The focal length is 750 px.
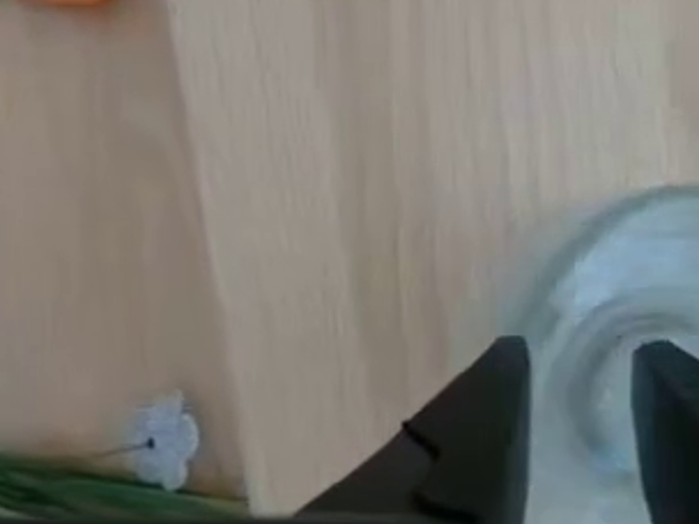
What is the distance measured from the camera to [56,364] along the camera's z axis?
0.334 meters

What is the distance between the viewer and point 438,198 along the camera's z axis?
177mm

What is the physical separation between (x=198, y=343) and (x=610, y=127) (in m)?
0.211

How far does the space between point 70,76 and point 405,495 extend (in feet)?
1.000

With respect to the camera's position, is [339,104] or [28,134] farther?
[28,134]

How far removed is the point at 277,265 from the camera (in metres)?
0.180

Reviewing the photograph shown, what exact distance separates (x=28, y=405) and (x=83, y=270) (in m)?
0.059

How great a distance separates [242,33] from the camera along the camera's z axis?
7.09 inches

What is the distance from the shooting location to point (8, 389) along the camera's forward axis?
1.101 ft

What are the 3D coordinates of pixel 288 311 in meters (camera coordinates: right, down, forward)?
(-0.013, 0.011, 0.180)

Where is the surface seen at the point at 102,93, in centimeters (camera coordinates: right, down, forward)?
(-9.8, -7.0, 32.8)

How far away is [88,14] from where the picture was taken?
0.326 m

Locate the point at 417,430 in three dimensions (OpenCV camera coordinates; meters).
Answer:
(0.007, 0.017, 0.075)

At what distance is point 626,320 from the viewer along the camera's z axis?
0.160 meters

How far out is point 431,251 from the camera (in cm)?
17.7

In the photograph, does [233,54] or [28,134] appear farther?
[28,134]

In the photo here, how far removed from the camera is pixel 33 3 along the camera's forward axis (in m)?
0.327

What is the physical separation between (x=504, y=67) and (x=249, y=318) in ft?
0.277

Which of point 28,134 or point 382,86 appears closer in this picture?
point 382,86

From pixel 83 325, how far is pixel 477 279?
20.8cm
